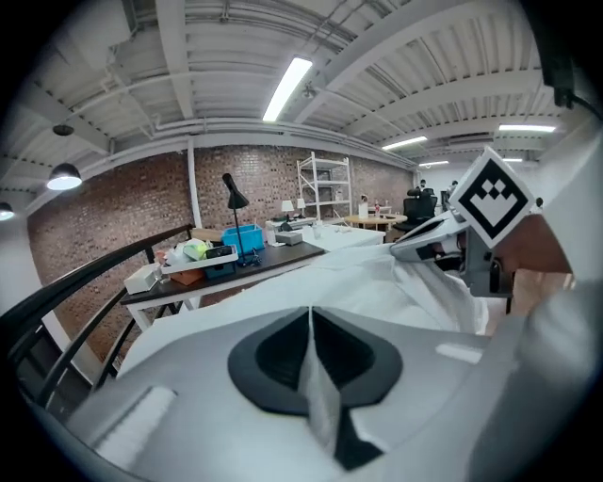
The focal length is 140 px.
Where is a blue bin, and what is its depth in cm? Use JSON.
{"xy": [252, 238], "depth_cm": 98.9}
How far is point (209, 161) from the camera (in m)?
2.171
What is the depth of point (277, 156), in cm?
276.3
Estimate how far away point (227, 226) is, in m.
2.510
